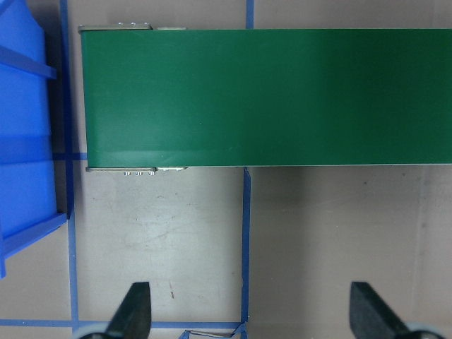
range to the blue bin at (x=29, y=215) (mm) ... 380
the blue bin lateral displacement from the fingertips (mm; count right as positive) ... -245
